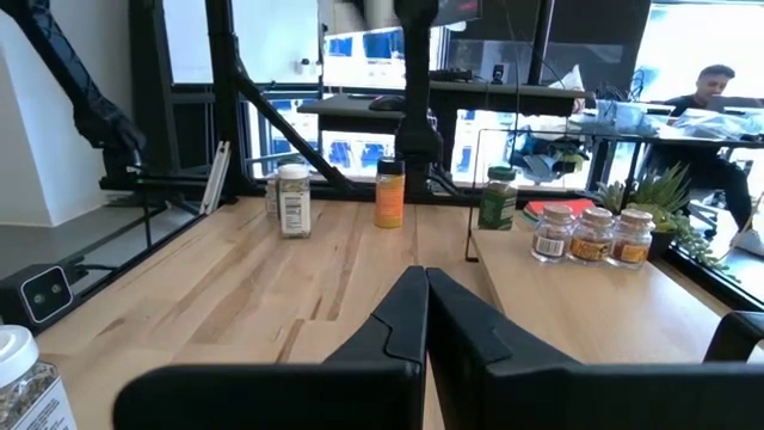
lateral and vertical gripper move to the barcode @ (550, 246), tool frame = Right 6.7 in, down 5.1 in
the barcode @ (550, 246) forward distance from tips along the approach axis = 11.8 in
